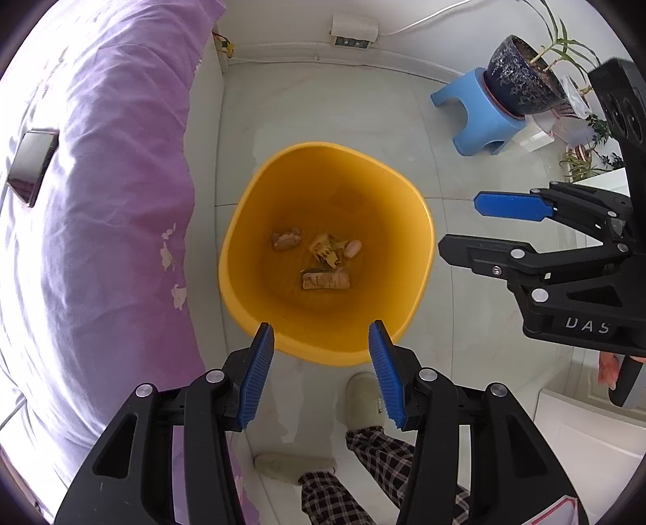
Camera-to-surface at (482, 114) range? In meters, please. 0.529 metres
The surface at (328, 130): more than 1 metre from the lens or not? No
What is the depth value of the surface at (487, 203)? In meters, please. 0.143 metres
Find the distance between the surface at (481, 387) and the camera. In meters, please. 0.682 metres
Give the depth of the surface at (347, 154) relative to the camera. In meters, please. 0.249 metres
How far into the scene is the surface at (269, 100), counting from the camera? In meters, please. 0.614 metres
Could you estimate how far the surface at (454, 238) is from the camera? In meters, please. 0.114 metres
